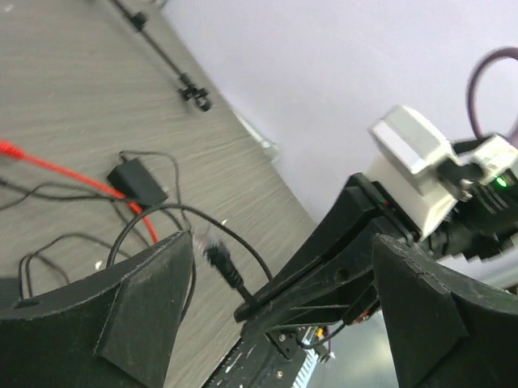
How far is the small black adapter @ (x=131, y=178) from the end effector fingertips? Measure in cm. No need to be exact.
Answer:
39 centimeters in a straight line.
